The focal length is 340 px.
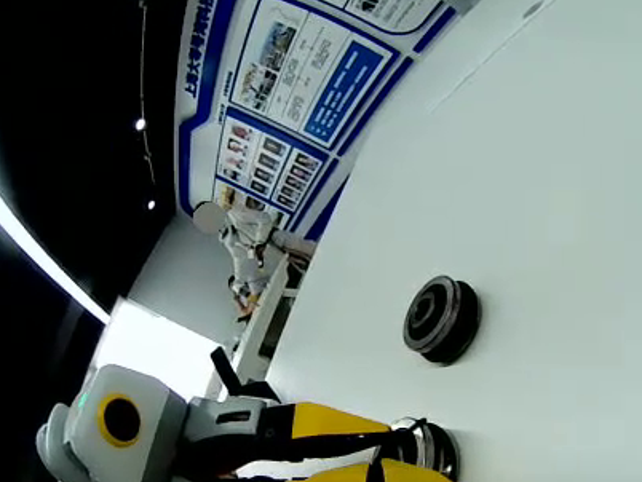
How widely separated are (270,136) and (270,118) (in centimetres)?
19.6

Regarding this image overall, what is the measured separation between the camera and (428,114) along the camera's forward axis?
0.47 meters

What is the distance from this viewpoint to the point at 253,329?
1.91 meters

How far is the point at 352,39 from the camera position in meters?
1.99

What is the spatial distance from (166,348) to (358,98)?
3415 millimetres

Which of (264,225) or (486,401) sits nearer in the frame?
(486,401)

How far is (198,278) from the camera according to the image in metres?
4.14

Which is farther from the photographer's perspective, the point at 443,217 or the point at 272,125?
the point at 272,125

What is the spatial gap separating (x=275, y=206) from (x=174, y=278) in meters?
1.64

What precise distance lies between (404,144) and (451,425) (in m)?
0.46

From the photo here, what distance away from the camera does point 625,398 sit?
0.06 metres

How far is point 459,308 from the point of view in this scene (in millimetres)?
140

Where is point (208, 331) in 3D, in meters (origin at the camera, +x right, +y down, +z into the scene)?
(-1.413, 1.047, 3.895)

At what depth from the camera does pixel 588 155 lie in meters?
0.12

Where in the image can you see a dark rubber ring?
[430,447]

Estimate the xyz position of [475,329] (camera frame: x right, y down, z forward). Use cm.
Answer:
(7.1, 4.0, 14.1)

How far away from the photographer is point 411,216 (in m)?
0.32

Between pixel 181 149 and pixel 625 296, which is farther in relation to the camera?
pixel 181 149
